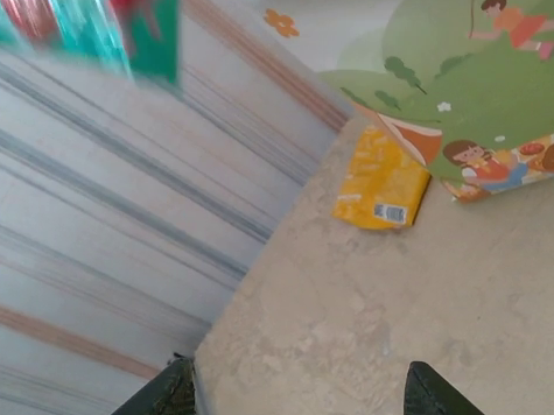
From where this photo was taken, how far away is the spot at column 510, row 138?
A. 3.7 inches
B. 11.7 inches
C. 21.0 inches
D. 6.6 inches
B
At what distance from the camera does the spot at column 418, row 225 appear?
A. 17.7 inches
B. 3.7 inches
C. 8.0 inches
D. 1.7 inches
A
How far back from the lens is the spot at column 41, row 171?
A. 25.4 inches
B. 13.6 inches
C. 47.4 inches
A
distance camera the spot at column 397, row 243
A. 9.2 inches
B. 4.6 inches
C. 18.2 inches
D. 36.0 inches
C
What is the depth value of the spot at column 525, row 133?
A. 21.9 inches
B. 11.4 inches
B
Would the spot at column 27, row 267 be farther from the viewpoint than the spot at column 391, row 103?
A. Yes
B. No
A
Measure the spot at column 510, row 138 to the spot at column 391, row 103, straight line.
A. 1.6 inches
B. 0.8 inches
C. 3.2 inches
C
